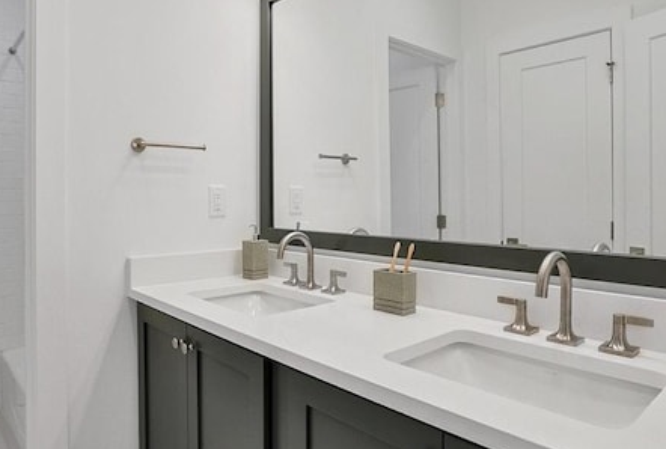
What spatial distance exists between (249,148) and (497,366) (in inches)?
50.9

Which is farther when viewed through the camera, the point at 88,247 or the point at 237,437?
the point at 88,247

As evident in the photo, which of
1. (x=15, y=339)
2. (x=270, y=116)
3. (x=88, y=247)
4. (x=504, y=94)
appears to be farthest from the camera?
(x=15, y=339)

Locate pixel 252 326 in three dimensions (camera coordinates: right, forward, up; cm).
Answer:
(-20, 117, -25)

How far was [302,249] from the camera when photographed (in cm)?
185

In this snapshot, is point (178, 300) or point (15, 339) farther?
point (15, 339)

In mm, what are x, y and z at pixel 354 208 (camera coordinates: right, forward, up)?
(76, 1730, 58)

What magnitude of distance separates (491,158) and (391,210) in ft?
1.23

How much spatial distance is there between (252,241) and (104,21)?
93 centimetres

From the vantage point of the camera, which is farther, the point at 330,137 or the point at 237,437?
the point at 330,137

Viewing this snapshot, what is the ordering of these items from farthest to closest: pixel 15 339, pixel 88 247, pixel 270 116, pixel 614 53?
pixel 15 339, pixel 270 116, pixel 88 247, pixel 614 53

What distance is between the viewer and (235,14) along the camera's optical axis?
1.92m

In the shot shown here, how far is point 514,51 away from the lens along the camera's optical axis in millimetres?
1295

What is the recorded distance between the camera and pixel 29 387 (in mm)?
1510

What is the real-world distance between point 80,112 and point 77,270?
524mm

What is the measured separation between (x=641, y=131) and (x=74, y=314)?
1664 mm

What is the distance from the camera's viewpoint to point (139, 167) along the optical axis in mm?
1675

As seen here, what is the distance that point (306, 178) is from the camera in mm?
1900

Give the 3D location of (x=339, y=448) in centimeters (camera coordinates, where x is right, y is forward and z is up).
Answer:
(1, 94, -43)

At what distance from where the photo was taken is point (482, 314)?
1.28 meters

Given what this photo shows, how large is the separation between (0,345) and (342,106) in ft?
7.92

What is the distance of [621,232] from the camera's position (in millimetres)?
1110

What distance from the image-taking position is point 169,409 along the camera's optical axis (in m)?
1.50
